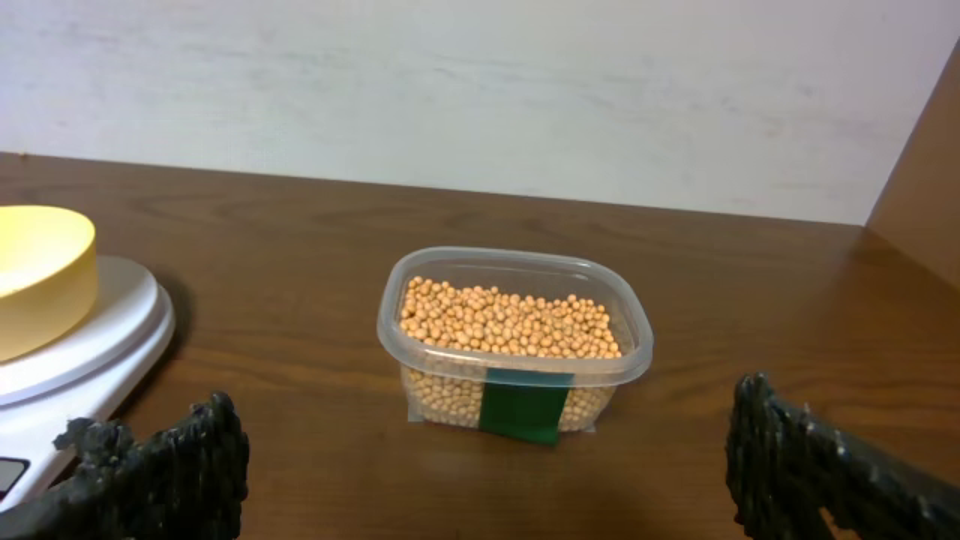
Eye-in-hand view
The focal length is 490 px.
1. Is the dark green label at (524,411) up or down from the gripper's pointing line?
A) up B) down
B)
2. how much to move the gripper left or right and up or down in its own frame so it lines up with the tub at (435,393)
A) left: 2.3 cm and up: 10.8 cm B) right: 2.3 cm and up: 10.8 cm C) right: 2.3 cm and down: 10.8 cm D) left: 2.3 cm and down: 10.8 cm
D)
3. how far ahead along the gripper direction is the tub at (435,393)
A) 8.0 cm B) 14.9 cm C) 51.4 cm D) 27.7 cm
B)
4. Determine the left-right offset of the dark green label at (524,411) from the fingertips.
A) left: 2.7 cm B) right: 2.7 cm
B)
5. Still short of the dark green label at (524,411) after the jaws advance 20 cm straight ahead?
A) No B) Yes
A)
